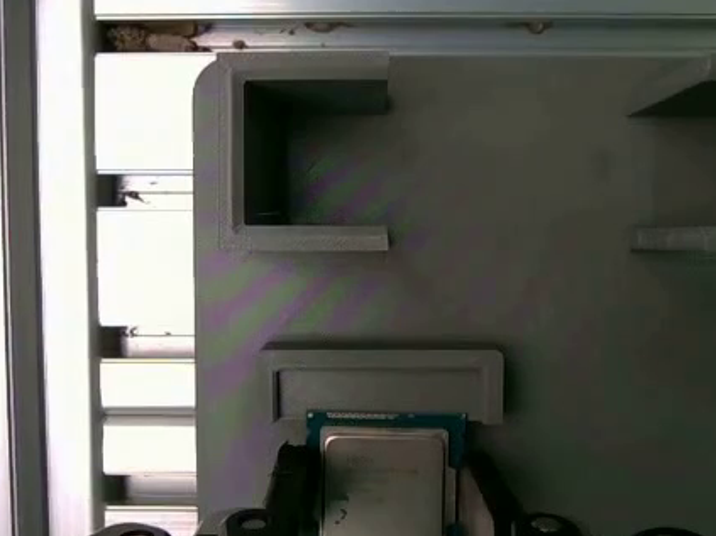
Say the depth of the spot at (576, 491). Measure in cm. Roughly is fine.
17

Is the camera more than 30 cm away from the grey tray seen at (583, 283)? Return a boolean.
false

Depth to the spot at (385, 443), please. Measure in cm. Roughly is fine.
16

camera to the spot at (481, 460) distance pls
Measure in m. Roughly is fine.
0.15

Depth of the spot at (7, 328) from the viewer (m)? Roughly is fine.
0.18

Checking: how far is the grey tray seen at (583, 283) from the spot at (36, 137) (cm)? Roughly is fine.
15

